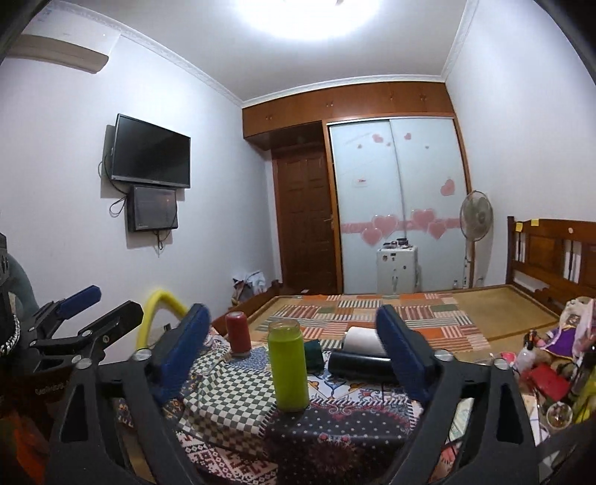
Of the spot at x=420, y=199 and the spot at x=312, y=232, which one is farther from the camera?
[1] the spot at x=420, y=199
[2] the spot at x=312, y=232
2
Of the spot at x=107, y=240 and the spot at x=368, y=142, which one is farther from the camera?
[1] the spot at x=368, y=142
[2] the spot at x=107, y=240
1
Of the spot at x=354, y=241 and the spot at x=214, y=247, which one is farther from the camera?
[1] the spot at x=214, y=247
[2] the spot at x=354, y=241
2
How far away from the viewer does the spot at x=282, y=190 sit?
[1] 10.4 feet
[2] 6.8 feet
1
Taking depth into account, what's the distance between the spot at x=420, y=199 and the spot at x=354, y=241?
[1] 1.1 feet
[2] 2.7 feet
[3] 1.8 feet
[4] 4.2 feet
2
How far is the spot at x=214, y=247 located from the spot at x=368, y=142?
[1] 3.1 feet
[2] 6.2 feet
2
